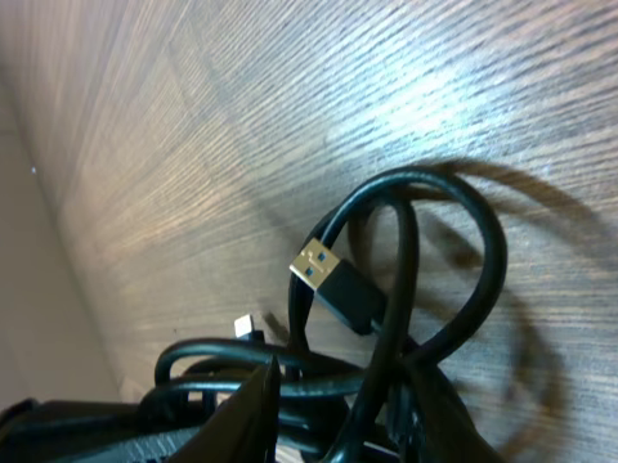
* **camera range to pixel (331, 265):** 146 mm
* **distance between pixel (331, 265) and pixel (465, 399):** 69 mm
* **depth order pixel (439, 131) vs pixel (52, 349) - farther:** pixel (52, 349)
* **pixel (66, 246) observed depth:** 720 mm
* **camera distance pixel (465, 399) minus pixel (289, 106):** -30 mm
